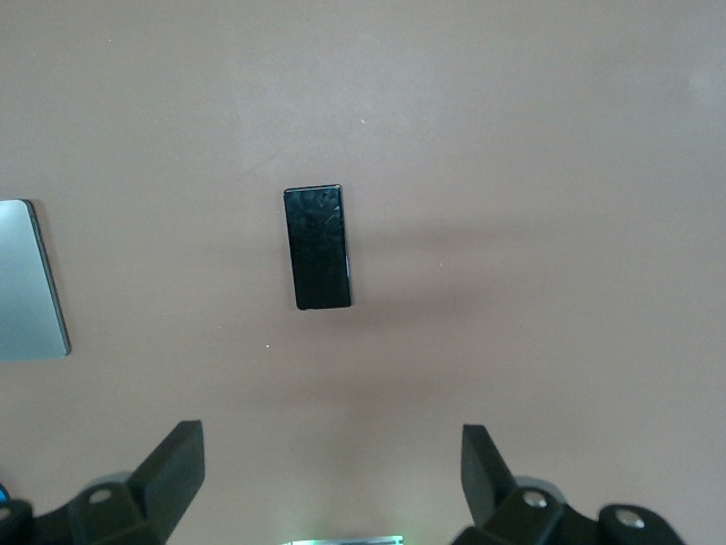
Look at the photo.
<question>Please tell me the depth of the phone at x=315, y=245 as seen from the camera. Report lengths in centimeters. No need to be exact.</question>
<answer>56 centimeters</answer>
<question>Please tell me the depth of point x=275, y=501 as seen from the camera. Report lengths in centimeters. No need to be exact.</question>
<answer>66 centimeters</answer>
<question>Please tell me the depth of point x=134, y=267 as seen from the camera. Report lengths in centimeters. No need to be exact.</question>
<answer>57 centimeters</answer>
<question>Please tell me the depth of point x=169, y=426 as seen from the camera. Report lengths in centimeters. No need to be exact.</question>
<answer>62 centimeters</answer>
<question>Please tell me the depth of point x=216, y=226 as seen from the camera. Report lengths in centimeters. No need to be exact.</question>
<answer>55 centimeters</answer>
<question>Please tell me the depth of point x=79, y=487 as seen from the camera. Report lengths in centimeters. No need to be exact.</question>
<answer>65 centimeters</answer>
